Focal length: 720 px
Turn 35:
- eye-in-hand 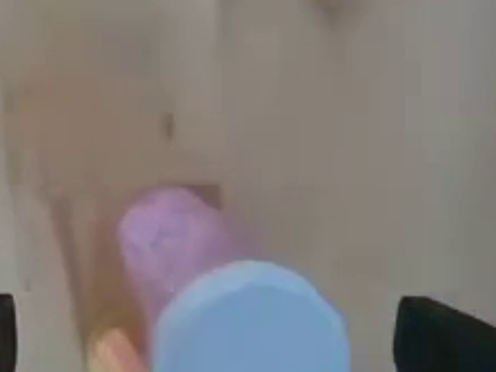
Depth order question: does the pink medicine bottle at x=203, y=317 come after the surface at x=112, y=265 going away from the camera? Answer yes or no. no
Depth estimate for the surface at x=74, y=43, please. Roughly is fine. 13 centimeters
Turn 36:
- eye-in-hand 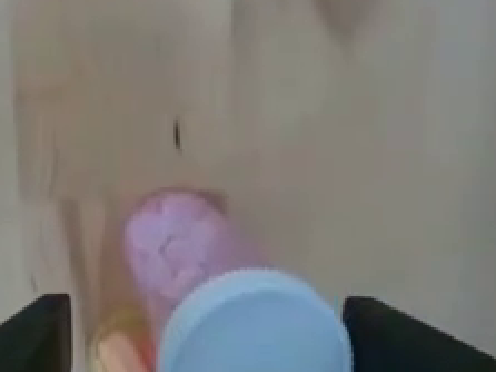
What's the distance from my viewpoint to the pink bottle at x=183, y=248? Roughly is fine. 14 centimeters
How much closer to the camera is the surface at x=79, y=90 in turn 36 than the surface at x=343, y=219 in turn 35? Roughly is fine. 2 centimeters
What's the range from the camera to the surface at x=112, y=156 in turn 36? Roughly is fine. 14 centimeters
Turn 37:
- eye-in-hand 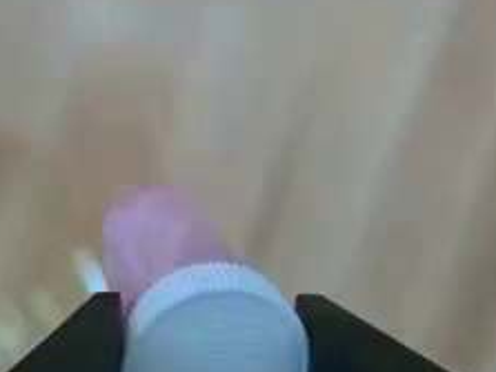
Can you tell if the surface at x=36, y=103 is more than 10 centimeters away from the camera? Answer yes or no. yes
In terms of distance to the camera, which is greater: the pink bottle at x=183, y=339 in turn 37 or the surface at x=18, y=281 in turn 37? the surface at x=18, y=281 in turn 37
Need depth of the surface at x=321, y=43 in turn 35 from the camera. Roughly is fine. 15 centimeters
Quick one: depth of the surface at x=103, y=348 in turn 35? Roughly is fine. 14 centimeters
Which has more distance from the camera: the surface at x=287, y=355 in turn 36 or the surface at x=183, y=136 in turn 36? the surface at x=183, y=136 in turn 36
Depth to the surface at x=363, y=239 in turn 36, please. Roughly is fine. 16 centimeters
